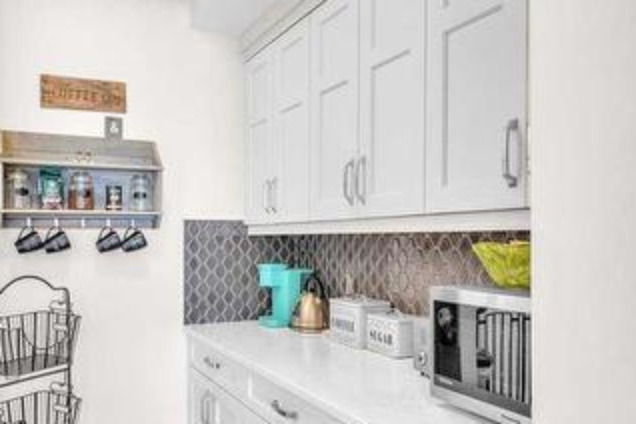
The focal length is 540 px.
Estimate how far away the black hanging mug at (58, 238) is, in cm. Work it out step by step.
Edges: (56, 218), (56, 252)
Physical span ≈ 14.9 cm
Span in pixels = 252 - 218 = 34 px
Depth = focal length × physical span / span in pixels = 540 × 14.9 / 34 = 236.6 cm
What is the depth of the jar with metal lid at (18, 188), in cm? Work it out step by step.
Edges: (17, 166), (17, 209)
Physical span ≈ 18.2 cm
Span in pixels = 209 - 166 = 43 px
Depth = focal length × physical span / span in pixels = 540 × 18.2 / 43 = 228.6 cm
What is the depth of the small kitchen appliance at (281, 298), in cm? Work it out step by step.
Edges: (284, 263), (284, 328)
Physical span ≈ 31.6 cm
Span in pixels = 328 - 263 = 65 px
Depth = focal length × physical span / span in pixels = 540 × 31.6 / 65 = 262.5 cm
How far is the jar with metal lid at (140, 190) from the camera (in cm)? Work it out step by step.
Edges: (141, 173), (140, 210)
Physical span ≈ 17.3 cm
Span in pixels = √((141 - 140)² + (210 - 173)²) = 37 px
Depth = focal length × physical span / span in pixels = 540 × 17.3 / 37 = 252.5 cm
